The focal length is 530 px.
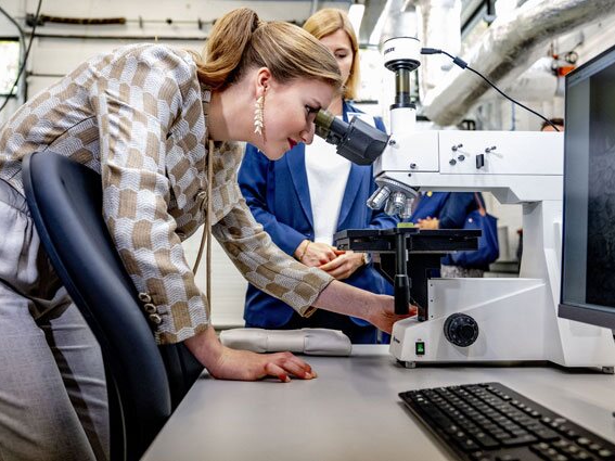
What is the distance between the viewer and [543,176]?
102 centimetres

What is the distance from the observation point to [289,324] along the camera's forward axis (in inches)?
54.3

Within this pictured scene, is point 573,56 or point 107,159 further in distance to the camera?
point 573,56

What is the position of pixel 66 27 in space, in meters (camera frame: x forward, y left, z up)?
(4.58, 2.11, 1.77)

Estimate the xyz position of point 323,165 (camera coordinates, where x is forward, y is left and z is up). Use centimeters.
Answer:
(151, -5, 19)

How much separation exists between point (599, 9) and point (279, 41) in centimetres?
158

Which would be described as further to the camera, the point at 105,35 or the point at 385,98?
the point at 105,35

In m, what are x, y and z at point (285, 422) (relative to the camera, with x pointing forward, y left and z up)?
(0.59, 0.02, -0.22)

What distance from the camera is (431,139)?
3.32 ft

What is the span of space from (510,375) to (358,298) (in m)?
0.34

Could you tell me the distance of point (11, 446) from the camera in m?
0.78

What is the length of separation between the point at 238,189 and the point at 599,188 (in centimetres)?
69

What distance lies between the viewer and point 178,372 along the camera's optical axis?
31.5 inches

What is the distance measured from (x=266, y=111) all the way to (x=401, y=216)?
343mm

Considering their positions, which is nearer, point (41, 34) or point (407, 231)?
point (407, 231)

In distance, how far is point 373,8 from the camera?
3.42 metres

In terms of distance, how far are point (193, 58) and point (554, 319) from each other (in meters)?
0.78

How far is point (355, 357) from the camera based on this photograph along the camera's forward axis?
105 cm

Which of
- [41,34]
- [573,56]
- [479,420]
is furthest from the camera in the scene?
[41,34]

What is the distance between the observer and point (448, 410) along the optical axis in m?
0.58

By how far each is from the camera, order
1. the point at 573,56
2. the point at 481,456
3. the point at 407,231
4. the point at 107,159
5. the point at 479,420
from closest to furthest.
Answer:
1. the point at 481,456
2. the point at 479,420
3. the point at 107,159
4. the point at 407,231
5. the point at 573,56

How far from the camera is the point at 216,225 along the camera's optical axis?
3.80 feet

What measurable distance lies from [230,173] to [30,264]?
42cm
